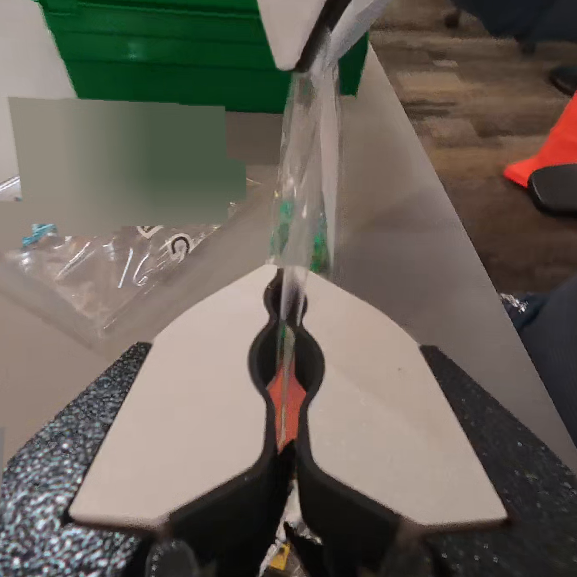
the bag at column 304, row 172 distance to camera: 11.9 centimetres
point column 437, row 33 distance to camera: 227.4 centimetres
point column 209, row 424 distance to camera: 7.7 centimetres
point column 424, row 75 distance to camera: 202.7 centimetres
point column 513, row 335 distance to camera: 36.4 centimetres
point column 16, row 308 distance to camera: 32.3 centimetres
